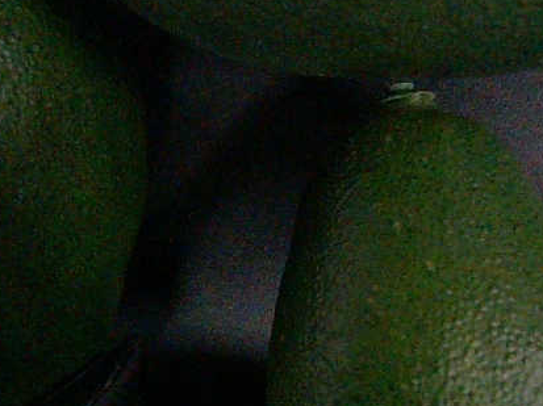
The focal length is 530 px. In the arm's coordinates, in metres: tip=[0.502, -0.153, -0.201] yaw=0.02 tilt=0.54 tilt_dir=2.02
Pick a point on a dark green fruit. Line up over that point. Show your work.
Dark green fruit: at (458, 400)
Going straight down, the gripper lands at: (358, 358)
Error right in the image ≈ 0.018 m
Error up in the image ≈ 0.006 m, after correcting for the viewing angle (in raw pixels, the point is below the landing spot)
Image right, in the arm's axes = (cos(yaw), sin(yaw)) = (cos(0.02), sin(0.02)) = (1.000, 0.020)
Image up, in the arm's axes = (-sin(yaw), cos(yaw)) = (-0.020, 1.000)
Move = error right · image right + error up · image up = 0.018 · (1.000, 0.020) + 0.006 · (-0.020, 1.000) = (0.018, 0.006) m
New position = tip + move = (0.502, -0.153) + (0.018, 0.006) = (0.520, -0.147) m
Distance to move = √(0.018² + 0.006²) = 0.019 m
Lined up already (within 0.02 m)? 0.019 < 0.02, so yes
